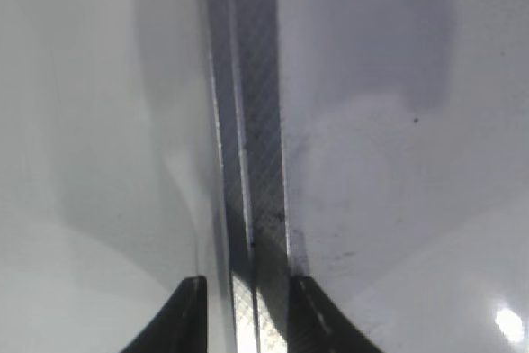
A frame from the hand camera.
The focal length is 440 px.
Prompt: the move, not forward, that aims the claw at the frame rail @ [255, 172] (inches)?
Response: Approximately 0.0 inches right and 1.5 inches up.

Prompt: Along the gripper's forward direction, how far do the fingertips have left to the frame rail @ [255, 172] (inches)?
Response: About 0.6 inches, forward only.

